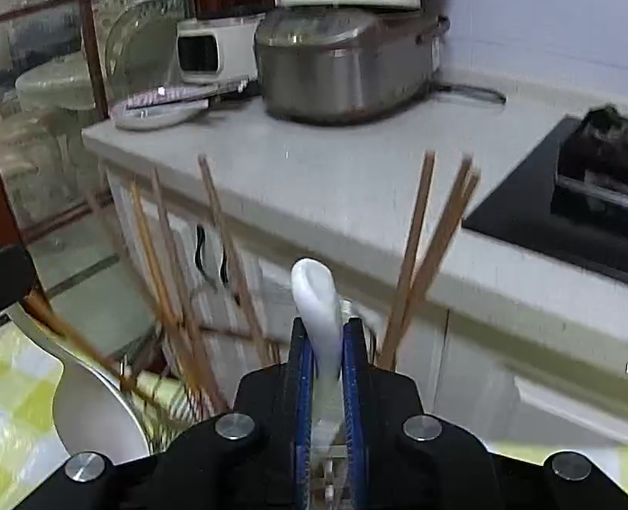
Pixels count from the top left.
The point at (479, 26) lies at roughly 0.830 metres from the camera.
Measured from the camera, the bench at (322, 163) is 0.626 metres away.
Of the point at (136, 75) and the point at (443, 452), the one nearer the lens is the point at (443, 452).
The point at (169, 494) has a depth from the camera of 0.065 metres.
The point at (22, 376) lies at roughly 0.451 metres from the camera.
